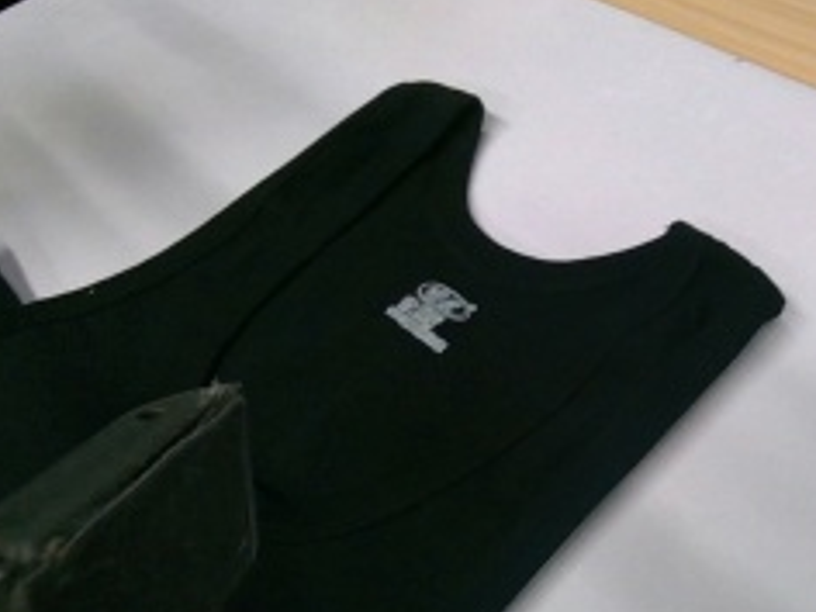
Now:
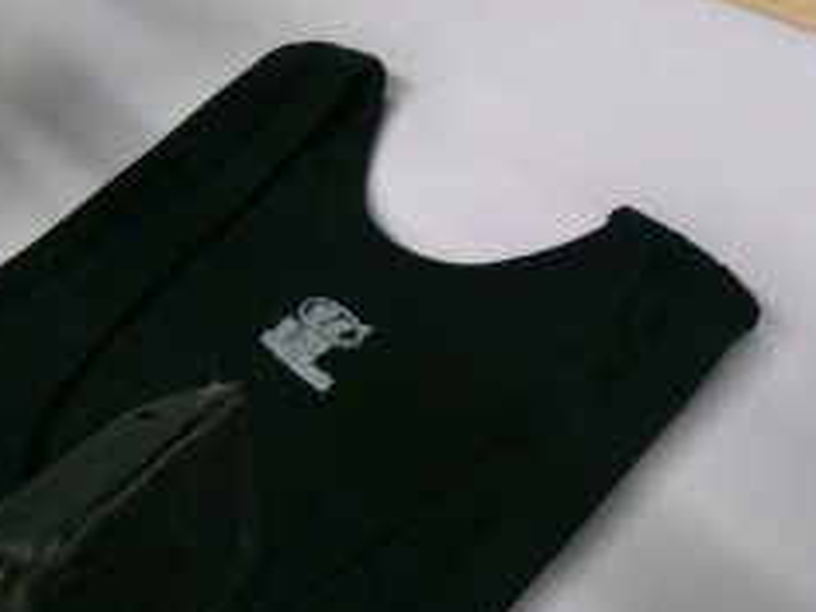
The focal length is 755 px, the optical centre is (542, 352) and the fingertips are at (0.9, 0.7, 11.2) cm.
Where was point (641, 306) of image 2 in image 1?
[692, 295]
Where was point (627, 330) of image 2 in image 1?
[682, 313]
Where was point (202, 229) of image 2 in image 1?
[335, 226]
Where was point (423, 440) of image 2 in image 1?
[521, 390]
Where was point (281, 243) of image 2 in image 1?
[400, 239]
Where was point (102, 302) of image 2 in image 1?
[253, 280]
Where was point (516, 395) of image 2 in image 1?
[594, 359]
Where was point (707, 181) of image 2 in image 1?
[744, 204]
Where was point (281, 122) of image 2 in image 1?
[399, 144]
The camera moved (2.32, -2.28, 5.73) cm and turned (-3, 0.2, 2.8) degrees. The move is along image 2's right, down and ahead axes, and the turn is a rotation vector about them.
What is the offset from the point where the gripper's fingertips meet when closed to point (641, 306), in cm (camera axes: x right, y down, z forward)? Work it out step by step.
In image 1: (692, 295)
Lens distortion: small
Without the rotation = (692, 295) rotated by (3, -0.2, -2.8) degrees = (686, 248)
Disparity in y = 248 − 306 = -58 px
Pixels from centre = 248 − 352 = -104 px
Depth = (focal length × move down − pixels from centre × move ahead) ÷ disparity = (755 × (-2.28) − (-104) × 5.73) ÷ (-58) = (-1721.4 − (-595.92)) ÷ (-58) = -1125.48 ÷ (-58) = 19.4 cm
Right of the camera = (x − centre x) × depth ÷ focal length = (641 − 542) × 19.4 ÷ 755 = 2.5 cm
Down from the camera = (y − centre y) × depth ÷ focal length = (306 − 352) × 19.4 ÷ 755 = -1.2 cm
Offset = (right, down, depth) − fingertips = (2.5, -1.2, 19.4) − (0.9, 0.7, 11.2) = (1.6, -1.9, 8.2) cm
Would closing now pinch that exact spot? no
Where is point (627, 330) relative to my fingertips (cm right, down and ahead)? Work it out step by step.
In image 1: (682, 313)
Lens distortion: small
Without the rotation = (682, 313) rotated by (3, -0.2, -2.8) degrees = (677, 267)
Disparity in y = 267 − 330 = -63 px
Pixels from centre = 267 − 352 = -85 px
Depth = (focal length × move down − pixels from centre × move ahead) ÷ disparity = (755 × (-2.28) − (-85) × 5.73) ÷ (-63) = (-1721.4 − (-487.05)) ÷ (-63) = -1234.35 ÷ (-63) = 19.6 cm
Right of the camera = (x − centre x) × depth ÷ focal length = (627 − 542) × 19.6 ÷ 755 = 2.2 cm
Down from the camera = (y − centre y) × depth ÷ focal length = (330 − 352) × 19.6 ÷ 755 = -0.6 cm
Offset = (right, down, depth) − fingertips = (2.2, -0.6, 19.6) − (0.9, 0.7, 11.2) = (1.3, -1.3, 8.4) cm
Would closing now pinch that exact spot? no
